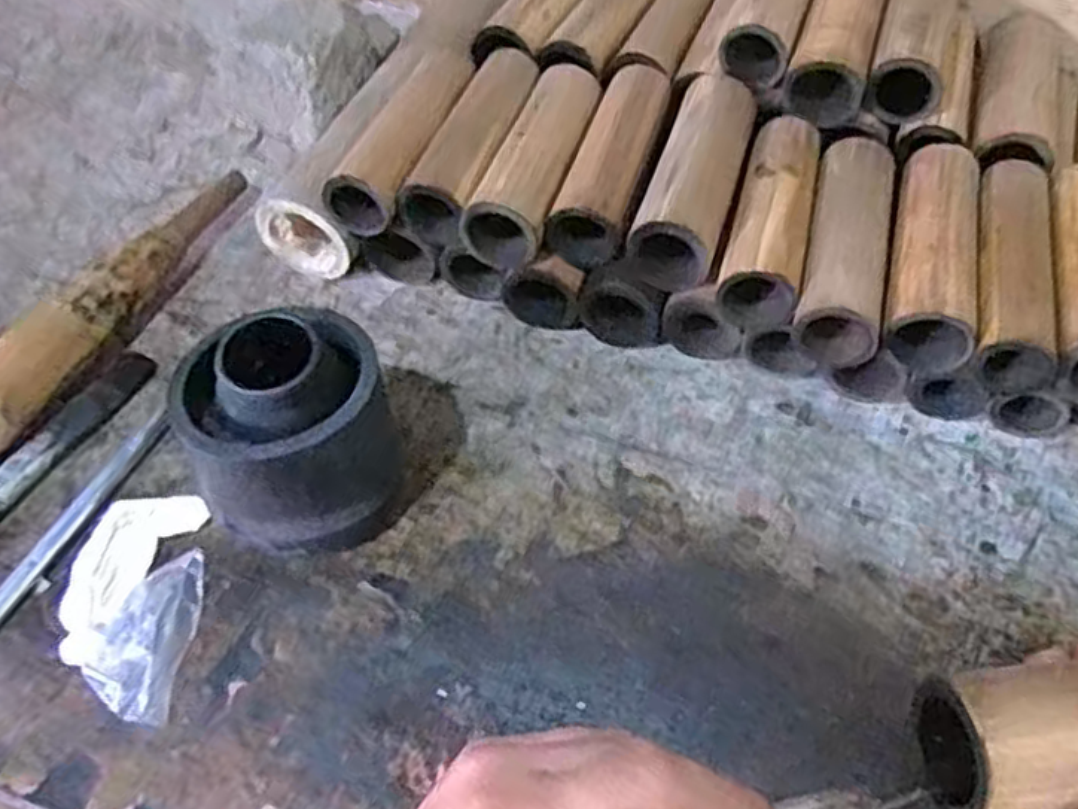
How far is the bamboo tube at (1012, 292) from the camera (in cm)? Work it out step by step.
Edges: (1015, 159), (1015, 395)
Actual size ≈ 15.5 cm
Size in pixels = 395 − 159 = 236 px
Focal length ≈ 910 px
Distance = focal length × actual size ÷ size in pixels = 910 × 15.5 ÷ 236 = 59.8 cm
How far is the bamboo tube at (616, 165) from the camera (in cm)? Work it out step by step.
Edges: (649, 65), (570, 264)
Actual size ≈ 15.5 cm
Size in pixels = √((649 − 570)² + (264 − 65)²) = 214 px
Distance = focal length × actual size ÷ size in pixels = 910 × 15.5 ÷ 214 = 65.9 cm
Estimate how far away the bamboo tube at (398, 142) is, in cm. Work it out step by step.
Edges: (448, 48), (346, 231)
Actual size ≈ 15.5 cm
Size in pixels = √((448 − 346)² + (231 − 48)²) = 210 px
Distance = focal length × actual size ÷ size in pixels = 910 × 15.5 ÷ 210 = 67.2 cm
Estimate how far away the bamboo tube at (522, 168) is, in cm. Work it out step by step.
Edges: (569, 63), (487, 265)
Actual size ≈ 15.7 cm
Size in pixels = √((569 − 487)² + (265 − 63)²) = 218 px
Distance = focal length × actual size ÷ size in pixels = 910 × 15.7 ÷ 218 = 65.5 cm
